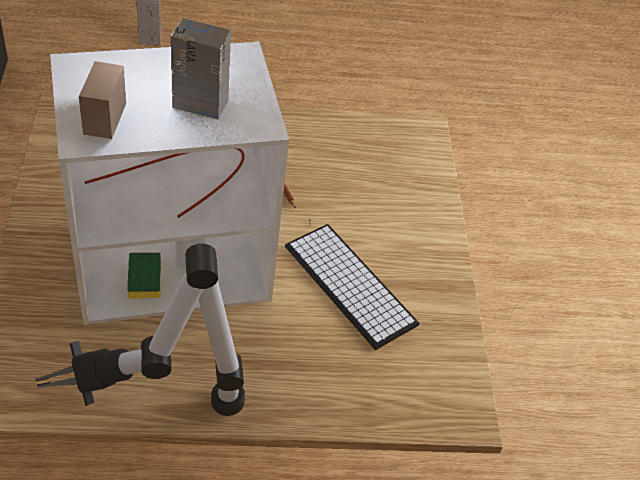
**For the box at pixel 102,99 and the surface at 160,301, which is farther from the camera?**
The surface at 160,301.

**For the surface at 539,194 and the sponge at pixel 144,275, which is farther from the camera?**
The surface at 539,194.

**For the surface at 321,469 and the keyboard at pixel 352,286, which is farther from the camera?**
The surface at 321,469.

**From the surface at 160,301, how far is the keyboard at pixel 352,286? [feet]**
1.5 feet.

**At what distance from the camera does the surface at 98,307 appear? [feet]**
6.8 feet.

